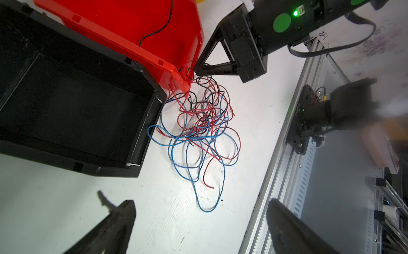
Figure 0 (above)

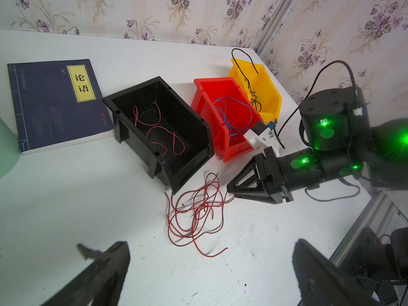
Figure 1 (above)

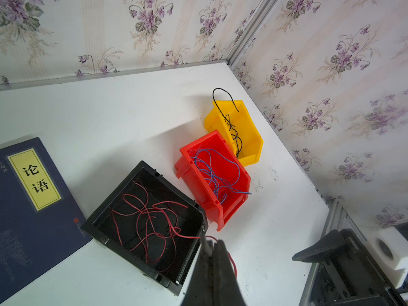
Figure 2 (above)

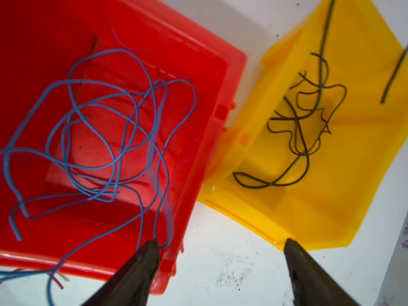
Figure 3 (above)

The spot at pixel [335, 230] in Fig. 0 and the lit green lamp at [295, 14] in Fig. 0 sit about 54.5 centimeters from each other.
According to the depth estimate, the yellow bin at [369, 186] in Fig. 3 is 12.5 centimeters from the camera.
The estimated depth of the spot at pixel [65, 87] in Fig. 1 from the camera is 34.3 centimeters.
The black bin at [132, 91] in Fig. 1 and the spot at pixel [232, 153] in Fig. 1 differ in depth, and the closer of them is the black bin at [132, 91] in Fig. 1.
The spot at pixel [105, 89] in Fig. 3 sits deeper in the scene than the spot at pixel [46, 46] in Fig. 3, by 4.1 centimeters.
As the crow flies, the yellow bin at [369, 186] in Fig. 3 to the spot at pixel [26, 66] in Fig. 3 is 24.1 centimeters.
